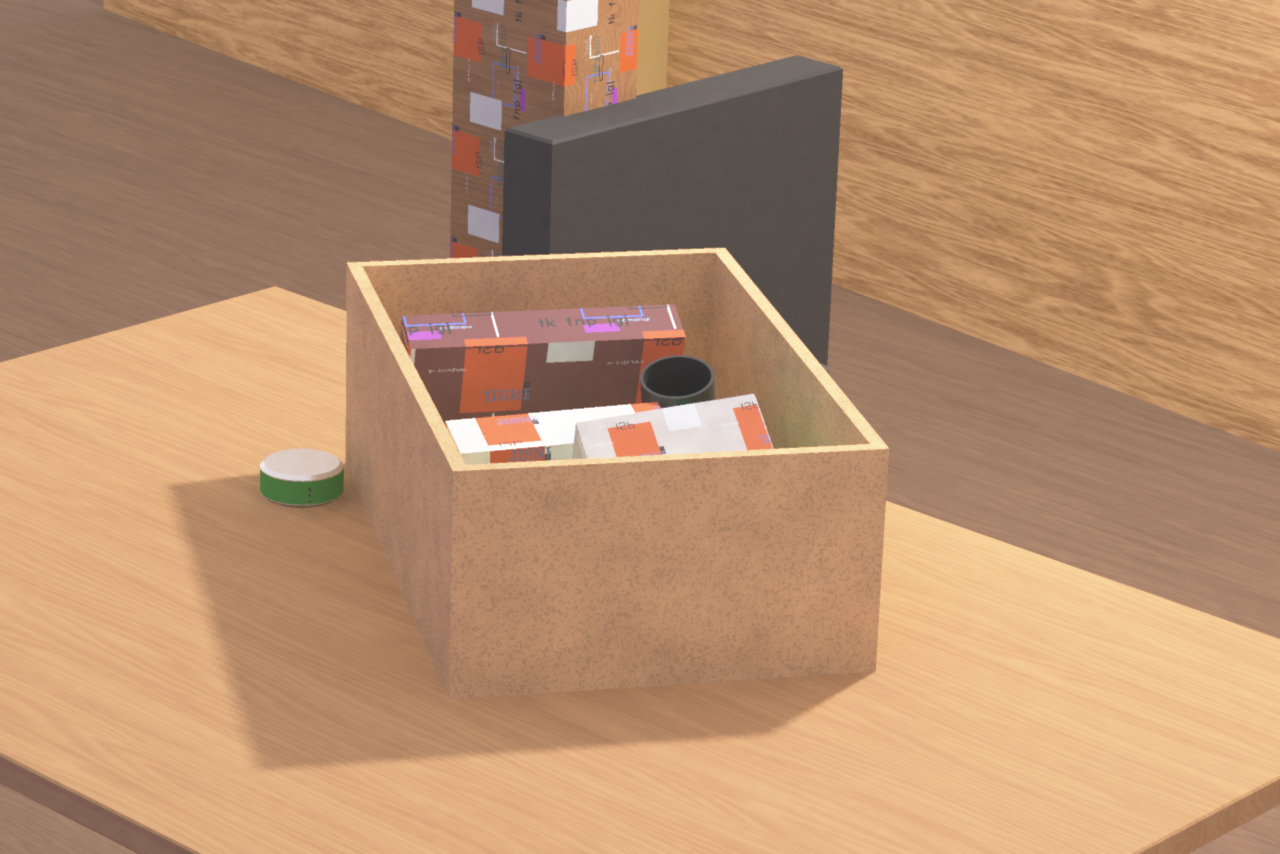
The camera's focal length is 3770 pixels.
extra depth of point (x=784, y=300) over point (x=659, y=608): 1.89 metres
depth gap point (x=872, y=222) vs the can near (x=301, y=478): 3.07 metres
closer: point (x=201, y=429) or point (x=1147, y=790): Point (x=1147, y=790)
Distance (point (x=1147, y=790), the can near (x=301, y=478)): 0.98 metres
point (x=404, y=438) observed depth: 3.56 metres
